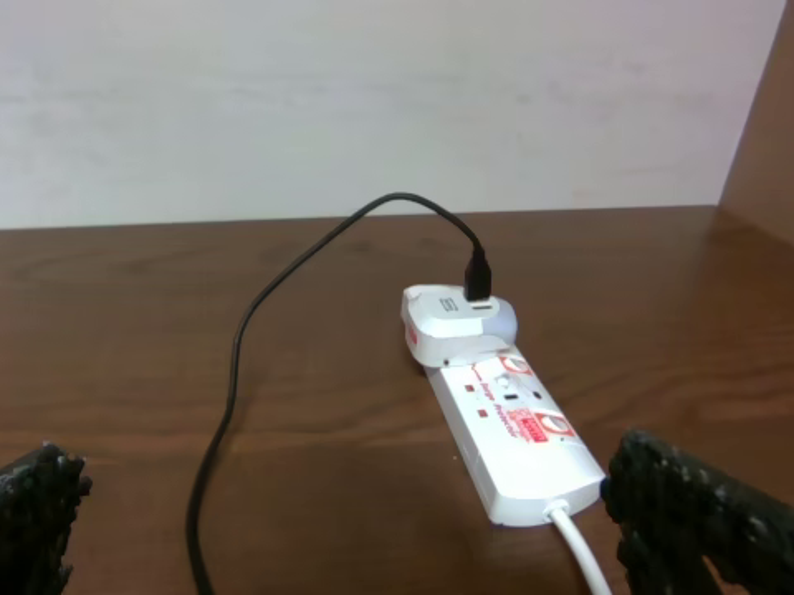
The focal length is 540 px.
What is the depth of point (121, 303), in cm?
46.6
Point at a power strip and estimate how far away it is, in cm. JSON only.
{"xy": [535, 470], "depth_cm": 27.8}
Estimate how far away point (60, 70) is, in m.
0.522
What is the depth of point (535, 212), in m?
0.653
